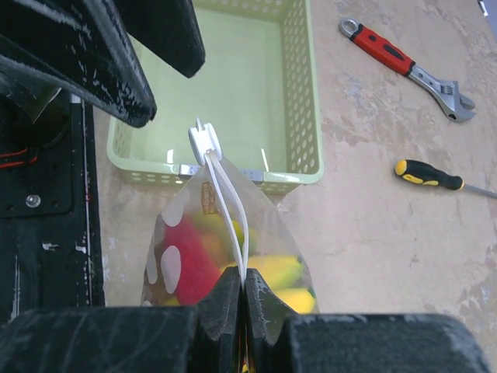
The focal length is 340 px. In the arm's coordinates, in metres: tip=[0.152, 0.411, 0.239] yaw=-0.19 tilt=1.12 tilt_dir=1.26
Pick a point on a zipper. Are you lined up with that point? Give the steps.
Zipper: pixel (228, 202)
Where the gripper would land if lowered vertically: (191, 301)
Offset right in the image ≈ -0.011 m, ignoring height (the point only appears right of the landing spot because of the viewpoint)
Offset up in the image ≈ 0.025 m
Image right, in the arm's axes = (cos(yaw), sin(yaw)) = (cos(-0.19), sin(-0.19)) = (0.982, -0.189)
Image up, in the arm's axes = (-sin(yaw), cos(yaw)) = (0.189, 0.982)
Move = offset right × image right + offset up × image up = -0.011 × (0.982, -0.189) + 0.025 × (0.189, 0.982) = (-0.006, 0.027) m
Target = tip + move = (0.152, 0.411) + (-0.006, 0.027) = (0.146, 0.438) m
Length of the move = √((-0.006)² + 0.027²) = 0.028 m
Lined up (within 0.02 m)? 0.028 ≥ 0.02, so no
